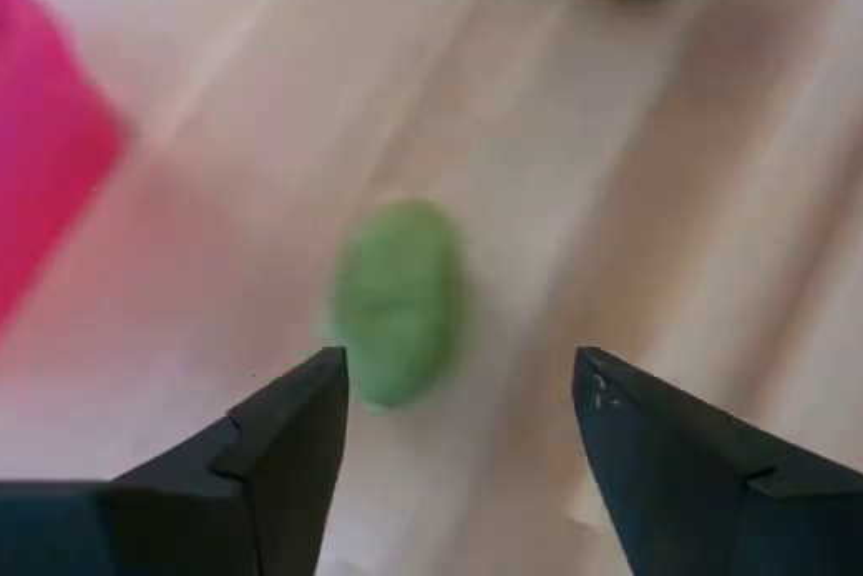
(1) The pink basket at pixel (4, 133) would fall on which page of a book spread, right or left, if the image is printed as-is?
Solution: left
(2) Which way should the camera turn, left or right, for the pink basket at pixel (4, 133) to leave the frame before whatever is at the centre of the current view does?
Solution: right
